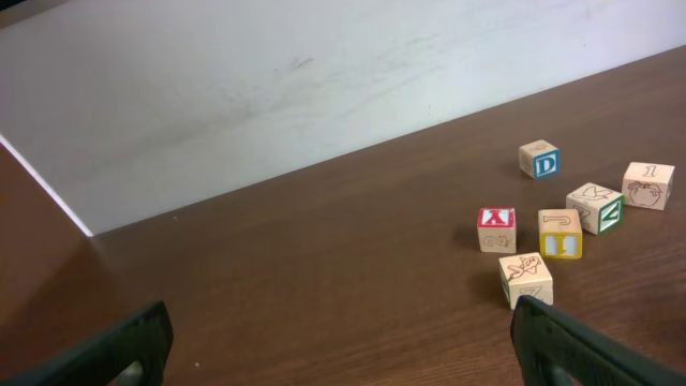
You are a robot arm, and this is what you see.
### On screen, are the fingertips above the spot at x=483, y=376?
yes

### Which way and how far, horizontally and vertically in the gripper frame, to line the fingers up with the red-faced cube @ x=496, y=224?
13.8 centimetres to the right, then 9.1 centimetres down

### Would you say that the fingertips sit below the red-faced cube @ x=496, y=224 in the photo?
yes

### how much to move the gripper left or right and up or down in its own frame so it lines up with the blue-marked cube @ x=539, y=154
21.7 centimetres to the right, then 5.8 centimetres down

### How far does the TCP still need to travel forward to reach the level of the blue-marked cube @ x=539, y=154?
29.4 centimetres

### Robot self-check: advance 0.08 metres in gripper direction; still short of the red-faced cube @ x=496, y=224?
yes

